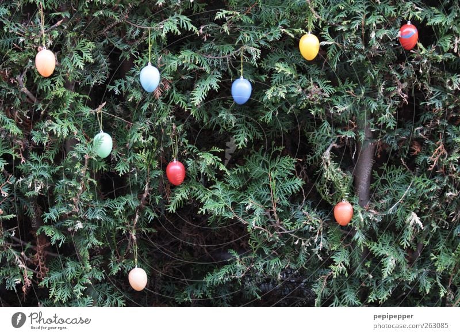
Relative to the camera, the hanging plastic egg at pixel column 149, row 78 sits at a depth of 1.57 m.
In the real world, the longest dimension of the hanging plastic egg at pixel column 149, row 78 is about 0.06 m.
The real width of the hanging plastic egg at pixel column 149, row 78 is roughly 0.04 m.
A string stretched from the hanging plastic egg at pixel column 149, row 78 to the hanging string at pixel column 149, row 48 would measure 0.07 m.
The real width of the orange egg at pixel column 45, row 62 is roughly 0.04 m.
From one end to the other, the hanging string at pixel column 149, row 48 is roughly 0.08 m.
